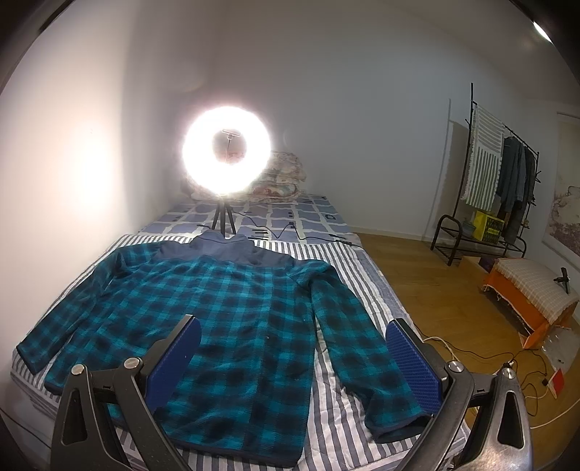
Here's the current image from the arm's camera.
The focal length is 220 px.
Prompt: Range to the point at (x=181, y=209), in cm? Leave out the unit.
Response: 103.2

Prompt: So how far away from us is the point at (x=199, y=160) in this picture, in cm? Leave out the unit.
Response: 74.3

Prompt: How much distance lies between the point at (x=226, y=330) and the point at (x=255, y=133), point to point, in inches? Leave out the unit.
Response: 26.2

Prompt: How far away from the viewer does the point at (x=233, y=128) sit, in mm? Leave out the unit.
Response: 717

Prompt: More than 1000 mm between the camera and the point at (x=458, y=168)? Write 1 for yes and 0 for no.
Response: 1

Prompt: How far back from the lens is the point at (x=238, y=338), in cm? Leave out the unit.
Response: 40.4

